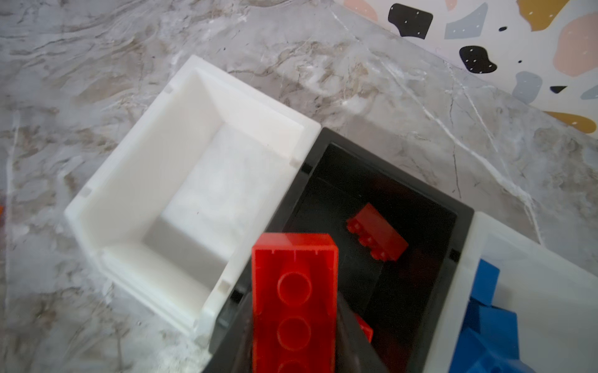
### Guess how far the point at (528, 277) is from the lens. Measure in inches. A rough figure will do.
6 inches.

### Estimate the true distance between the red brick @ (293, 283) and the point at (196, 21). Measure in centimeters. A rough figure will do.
33 centimeters.

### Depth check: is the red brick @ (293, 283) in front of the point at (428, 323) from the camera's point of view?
Yes.

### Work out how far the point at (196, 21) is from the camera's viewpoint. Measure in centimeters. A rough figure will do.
28 centimeters.

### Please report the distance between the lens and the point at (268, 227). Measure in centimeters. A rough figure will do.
14 centimeters.

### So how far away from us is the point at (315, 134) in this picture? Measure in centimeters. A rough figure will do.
15 centimeters.

